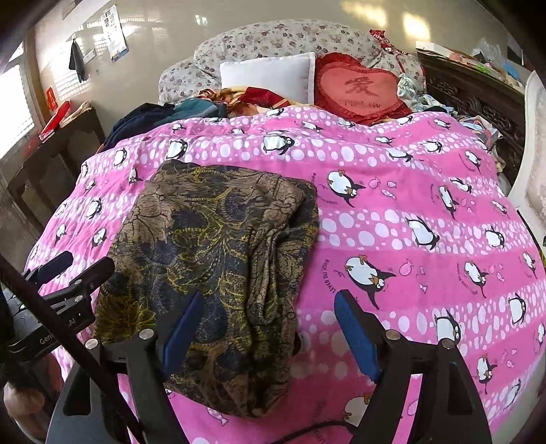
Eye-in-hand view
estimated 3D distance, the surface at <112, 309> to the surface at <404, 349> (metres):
0.224
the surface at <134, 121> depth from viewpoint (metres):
0.510
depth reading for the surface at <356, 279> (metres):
0.188
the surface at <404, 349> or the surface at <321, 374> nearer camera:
surface at <404, 349>
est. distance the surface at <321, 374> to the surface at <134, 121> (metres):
0.782
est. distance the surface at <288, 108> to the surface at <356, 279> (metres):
0.474
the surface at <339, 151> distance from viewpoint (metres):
0.269
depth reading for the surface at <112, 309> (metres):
0.151
